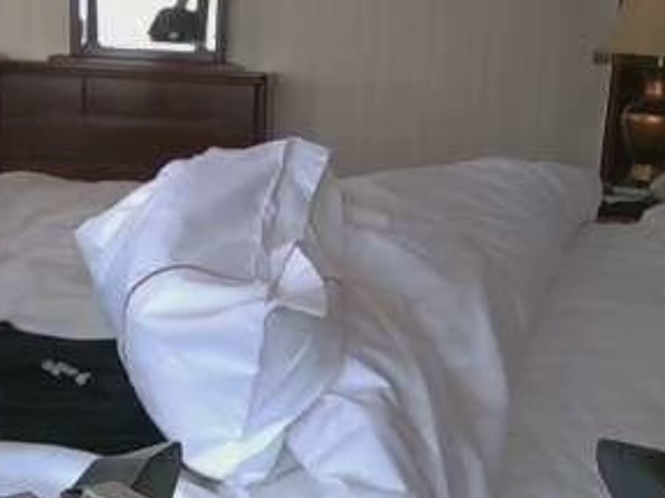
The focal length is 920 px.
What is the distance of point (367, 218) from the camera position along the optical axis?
1.223 meters

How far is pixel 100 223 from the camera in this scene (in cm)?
101.6

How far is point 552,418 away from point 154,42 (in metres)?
3.420

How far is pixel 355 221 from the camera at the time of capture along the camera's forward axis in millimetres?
1196

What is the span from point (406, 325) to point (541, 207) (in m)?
0.834

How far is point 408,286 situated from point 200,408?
0.377m

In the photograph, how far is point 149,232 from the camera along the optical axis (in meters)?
0.843

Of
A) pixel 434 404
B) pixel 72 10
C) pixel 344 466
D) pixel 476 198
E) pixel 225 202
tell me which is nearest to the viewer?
pixel 344 466

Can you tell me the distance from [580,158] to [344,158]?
1100 millimetres

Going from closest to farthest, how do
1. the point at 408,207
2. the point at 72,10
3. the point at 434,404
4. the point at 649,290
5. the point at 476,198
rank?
1. the point at 434,404
2. the point at 408,207
3. the point at 476,198
4. the point at 649,290
5. the point at 72,10

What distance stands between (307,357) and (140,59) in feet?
11.903

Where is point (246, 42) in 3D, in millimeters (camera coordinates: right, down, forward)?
(-389, -938, 4162)

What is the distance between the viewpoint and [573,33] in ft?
13.582

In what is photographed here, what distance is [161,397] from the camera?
0.772 m

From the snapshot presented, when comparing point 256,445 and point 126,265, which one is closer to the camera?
point 256,445

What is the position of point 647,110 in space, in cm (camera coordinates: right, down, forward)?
(101.3, -44.7, 292.1)

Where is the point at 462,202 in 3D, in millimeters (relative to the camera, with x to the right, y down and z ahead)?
(205, -73, 1443)

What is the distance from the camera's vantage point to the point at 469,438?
32.81 inches

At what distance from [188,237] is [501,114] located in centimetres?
355.6

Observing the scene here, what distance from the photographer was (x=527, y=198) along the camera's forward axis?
163.2 cm

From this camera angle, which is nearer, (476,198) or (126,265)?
(126,265)

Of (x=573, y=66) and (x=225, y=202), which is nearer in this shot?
(x=225, y=202)

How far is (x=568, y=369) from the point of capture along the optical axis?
125.3cm
